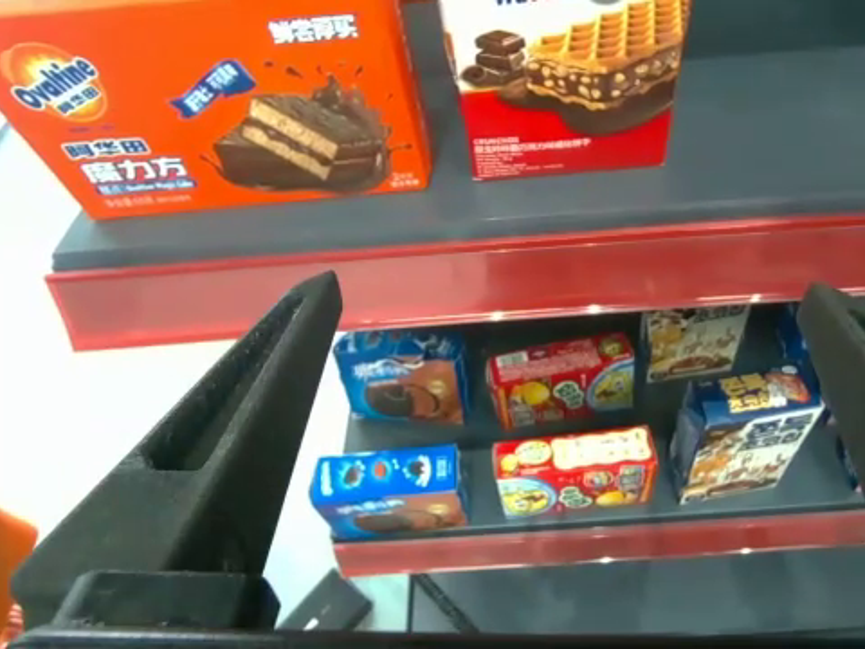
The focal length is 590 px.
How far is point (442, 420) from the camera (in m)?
0.635
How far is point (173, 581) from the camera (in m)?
0.065
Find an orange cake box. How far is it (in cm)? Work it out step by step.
Location: (191, 105)
Edge pixels: (0, 109), (420, 109)
Span in the image = 420 - 0 = 420 px
Physical span ≈ 16.4 cm
Depth = focal length * physical span / span in the image = 590 * 16.4 / 420 = 23.0 cm
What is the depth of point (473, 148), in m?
0.263
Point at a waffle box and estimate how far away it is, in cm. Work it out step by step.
Location: (564, 63)
Edge pixels: (460, 90), (674, 90)
Span in the image = 674 - 460 = 214 px
Physical span ≈ 9.0 cm
Depth = focal length * physical span / span in the image = 590 * 9.0 / 214 = 24.8 cm
